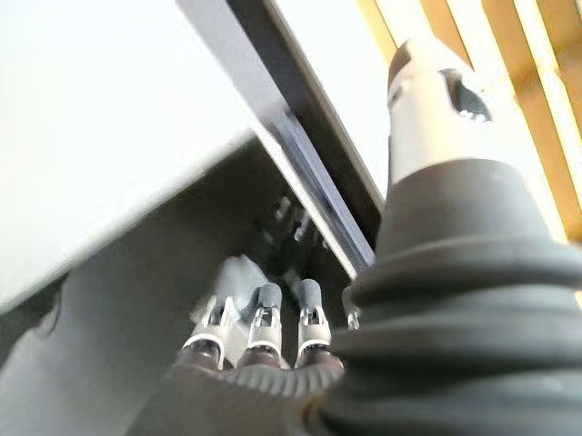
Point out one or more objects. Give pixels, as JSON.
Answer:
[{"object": "grey door panel", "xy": [109, 136]}]

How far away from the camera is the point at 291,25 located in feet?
0.724

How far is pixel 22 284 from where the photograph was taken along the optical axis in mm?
272

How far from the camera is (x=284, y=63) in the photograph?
232 millimetres

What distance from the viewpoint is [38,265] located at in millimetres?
267

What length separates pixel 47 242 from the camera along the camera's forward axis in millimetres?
260

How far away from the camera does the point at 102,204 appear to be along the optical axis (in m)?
0.254
